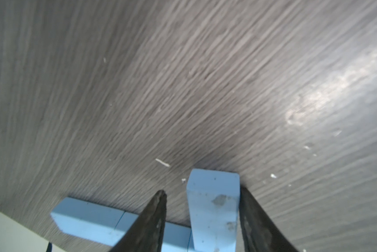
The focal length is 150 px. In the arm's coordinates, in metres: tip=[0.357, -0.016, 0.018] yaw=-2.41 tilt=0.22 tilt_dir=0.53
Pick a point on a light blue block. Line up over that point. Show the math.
Light blue block: pixel (213, 208)
Going straight down, the gripper lands at: (199, 199)
Error right in the image ≈ 0.010 m
Error up in the image ≈ 0.008 m (as if seen from straight overhead; perspective puts the point's pixel below the landing spot)
Image right, in the arm's axes = (cos(yaw), sin(yaw)) = (cos(-2.41), sin(-2.41)) = (-0.744, -0.668)
Image up, in the arm's axes = (-sin(yaw), cos(yaw)) = (0.668, -0.744)
Move = error right · image right + error up · image up = 0.010 · (-0.744, -0.668) + 0.008 · (0.668, -0.744) = (-0.002, -0.013) m
Target = tip + move = (0.357, -0.016) + (-0.002, -0.013) = (0.355, -0.029) m
Length of the move = √((-0.002)² + (-0.013)²) = 0.013 m
Already lined up (within 0.02 m)? 0.013 < 0.02, so yes
